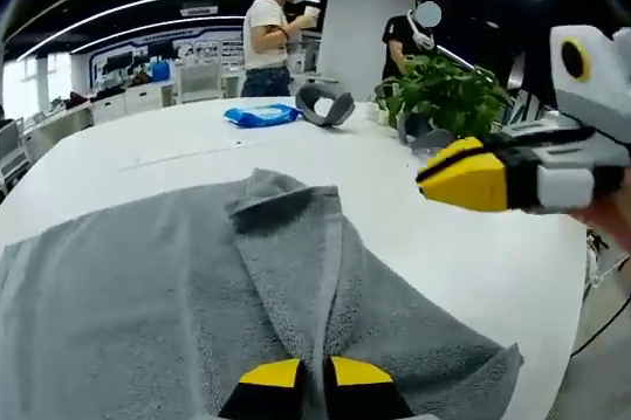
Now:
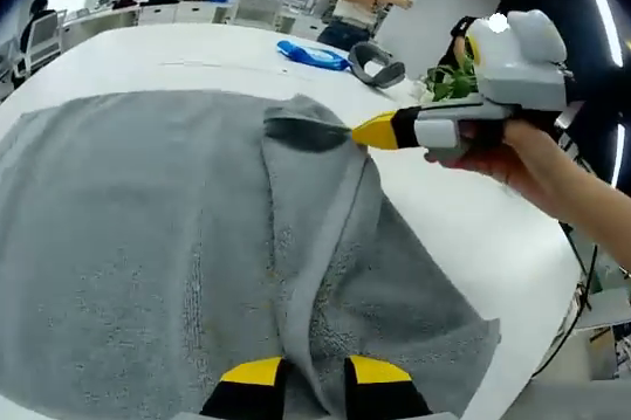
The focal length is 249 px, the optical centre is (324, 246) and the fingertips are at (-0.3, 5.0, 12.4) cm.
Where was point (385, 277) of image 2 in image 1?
[388, 337]
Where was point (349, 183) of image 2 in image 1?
[331, 254]
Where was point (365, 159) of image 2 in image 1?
[342, 222]
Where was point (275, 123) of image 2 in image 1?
[241, 216]
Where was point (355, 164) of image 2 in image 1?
[332, 230]
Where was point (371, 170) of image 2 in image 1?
[350, 231]
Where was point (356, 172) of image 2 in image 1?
[336, 240]
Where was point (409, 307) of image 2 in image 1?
[422, 360]
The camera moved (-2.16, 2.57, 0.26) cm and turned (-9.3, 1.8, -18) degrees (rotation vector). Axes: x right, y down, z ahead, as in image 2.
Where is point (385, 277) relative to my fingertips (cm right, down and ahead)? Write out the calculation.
In image 1: (388, 337)
Lens distortion: small
Corrected for the turn = (388, 337) rotated by (9.3, -1.8, 18) degrees = (354, 307)
Disparity in x = 354 - 385 = -31 px
Pixels from centre = 354 - 324 = 30 px
Depth = (focal length * move right - pixels from centre * move ahead) / disparity = (249 * (-2.16) - 30 * 0.26) / (-31) = (-537.84 - 7.8) / (-31) = -545.64 / (-31) = 17.6 cm
Right of the camera = (x - centre x) * depth / focal length = (385 - 324) * 17.6 / 249 = 4.3 cm
Down from the camera = (y - centre y) * depth / focal length = (277 - 246) * 17.6 / 249 = 2.2 cm
From the fingertips = (right, down, depth) - fingertips = (4.3, 2.2, 17.6) - (-0.3, 5.0, 12.4) = (4.6, -2.8, 5.2) cm
Between the fingers? no
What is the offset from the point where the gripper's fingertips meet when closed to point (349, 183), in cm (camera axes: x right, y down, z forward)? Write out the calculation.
In image 1: (331, 254)
Lens distortion: too large to triangulate
Estimated depth: about 20.0 cm
Right of the camera = (x - centre x) * depth / focal length = (349 - 324) * 20.0 / 249 = 2.0 cm
Down from the camera = (y - centre y) * depth / focal length = (183 - 246) * 20.0 / 249 = -5.1 cm
From the fingertips = (right, down, depth) - fingertips = (2.0, -5.1, 20.0) - (-0.3, 5.0, 12.4) = (2.3, -10.1, 7.6) cm
Between the fingers? no
